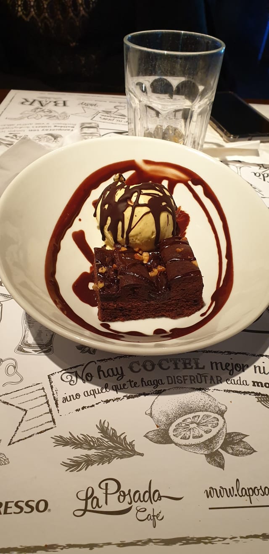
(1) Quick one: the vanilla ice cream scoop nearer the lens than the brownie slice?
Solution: No
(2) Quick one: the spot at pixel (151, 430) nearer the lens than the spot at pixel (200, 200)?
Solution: Yes
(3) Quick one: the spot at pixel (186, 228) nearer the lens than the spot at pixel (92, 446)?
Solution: No
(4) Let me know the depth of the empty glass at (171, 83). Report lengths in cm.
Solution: 36.5 cm
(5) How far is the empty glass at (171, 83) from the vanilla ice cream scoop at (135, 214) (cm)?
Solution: 14.4 cm
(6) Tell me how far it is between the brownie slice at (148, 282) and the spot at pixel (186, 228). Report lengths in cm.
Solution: 8.2 cm
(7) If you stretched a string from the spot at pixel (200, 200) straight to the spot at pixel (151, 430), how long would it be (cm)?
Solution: 17.9 cm
